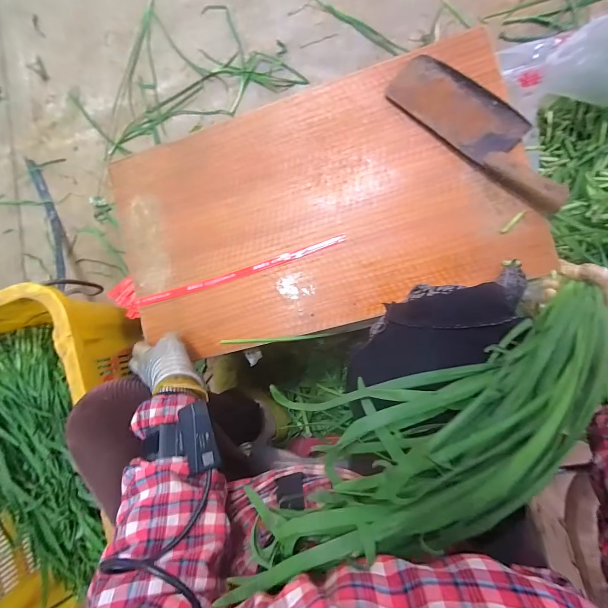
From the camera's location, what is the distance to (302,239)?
49.6 cm

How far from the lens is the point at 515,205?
0.45 m

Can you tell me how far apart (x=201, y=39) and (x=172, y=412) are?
0.94 metres

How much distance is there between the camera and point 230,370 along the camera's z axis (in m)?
0.79

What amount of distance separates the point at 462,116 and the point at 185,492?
1.868 feet

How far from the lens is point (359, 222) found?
48.2cm

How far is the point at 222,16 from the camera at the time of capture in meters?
0.85

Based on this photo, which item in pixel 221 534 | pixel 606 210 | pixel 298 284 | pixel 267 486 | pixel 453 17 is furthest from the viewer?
pixel 453 17

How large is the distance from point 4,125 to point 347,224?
111.3cm

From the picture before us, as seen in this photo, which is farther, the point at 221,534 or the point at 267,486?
the point at 267,486

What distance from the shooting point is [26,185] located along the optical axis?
0.95 metres

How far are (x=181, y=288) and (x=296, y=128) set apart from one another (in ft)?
0.99

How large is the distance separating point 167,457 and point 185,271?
277mm

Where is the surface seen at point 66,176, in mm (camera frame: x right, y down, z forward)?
(-663, -357, 925)

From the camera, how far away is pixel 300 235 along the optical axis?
0.50m

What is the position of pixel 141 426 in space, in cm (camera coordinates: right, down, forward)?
(-18.5, 13.9, 37.7)

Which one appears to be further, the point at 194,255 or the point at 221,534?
the point at 194,255

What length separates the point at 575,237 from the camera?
0.66 metres

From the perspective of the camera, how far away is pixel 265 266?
50.6 centimetres

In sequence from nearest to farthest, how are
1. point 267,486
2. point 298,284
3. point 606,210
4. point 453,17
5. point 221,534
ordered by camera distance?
point 221,534, point 267,486, point 298,284, point 606,210, point 453,17

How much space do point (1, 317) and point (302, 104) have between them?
649 mm

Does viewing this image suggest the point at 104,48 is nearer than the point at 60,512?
No

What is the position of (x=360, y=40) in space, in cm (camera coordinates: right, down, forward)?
(13.5, -62.7, 78.9)
